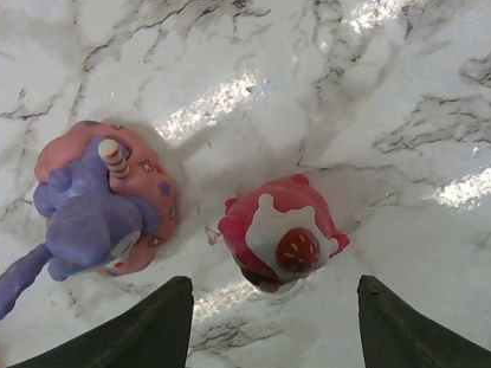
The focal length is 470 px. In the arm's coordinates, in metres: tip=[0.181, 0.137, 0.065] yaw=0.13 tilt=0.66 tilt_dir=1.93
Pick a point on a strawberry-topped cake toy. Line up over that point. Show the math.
Strawberry-topped cake toy: pixel (280, 233)
Spot straight below the gripper: (276, 285)
Gap right in the picture ~ 0.004 m
Gap up in the picture ~ 0.020 m
Picture right, in the arm's axes = (cos(yaw), sin(yaw)) = (cos(0.13), sin(0.13)) = (0.992, 0.130)
Picture up, in the arm's axes = (-sin(yaw), cos(yaw)) = (-0.130, 0.992)
Move = gap right * picture right + gap up * picture up = 0.004 * (0.992, 0.130) + 0.020 * (-0.130, 0.992) = (0.001, 0.020) m
Goal = tip + move = (0.181, 0.137) + (0.001, 0.020) = (0.182, 0.157) m
Length of the move = sqrt(0.001**2 + 0.020**2) = 0.02002 m
Lined up before the move (within 0.02 m)? 0.02002 >= 0.02, so no
